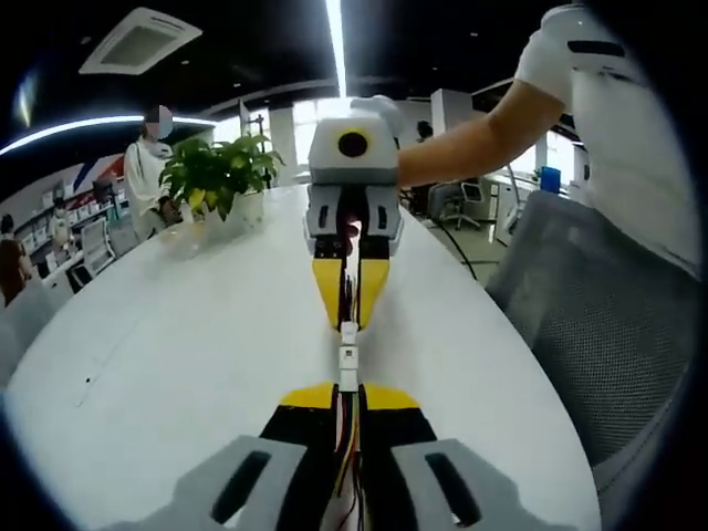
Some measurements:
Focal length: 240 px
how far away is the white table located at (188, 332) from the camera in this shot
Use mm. Approx. 258 mm
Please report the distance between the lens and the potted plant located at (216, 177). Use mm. Approx. 500 mm
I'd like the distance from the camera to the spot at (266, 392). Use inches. Approx. 7.3 in
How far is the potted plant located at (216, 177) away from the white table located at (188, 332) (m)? Approx. 0.432 m
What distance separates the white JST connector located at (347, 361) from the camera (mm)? Approx. 130 mm
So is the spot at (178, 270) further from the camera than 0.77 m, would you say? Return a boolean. False
